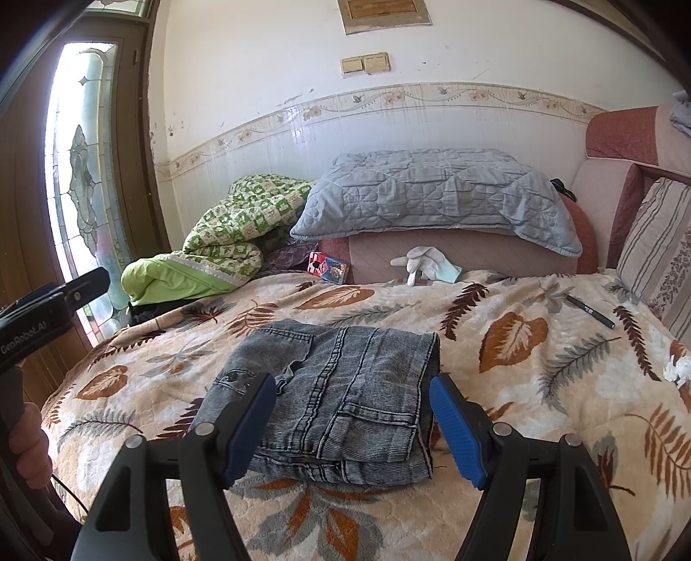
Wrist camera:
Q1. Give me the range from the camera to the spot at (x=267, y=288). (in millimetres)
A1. Around 647 mm

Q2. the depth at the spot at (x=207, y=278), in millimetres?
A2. Around 602 mm

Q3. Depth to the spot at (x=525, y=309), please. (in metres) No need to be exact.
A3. Around 0.41 m

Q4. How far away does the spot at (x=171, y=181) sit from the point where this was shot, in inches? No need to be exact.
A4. Around 40 in

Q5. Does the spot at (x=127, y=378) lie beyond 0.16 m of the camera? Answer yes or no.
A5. Yes

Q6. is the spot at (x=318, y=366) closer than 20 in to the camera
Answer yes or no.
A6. Yes

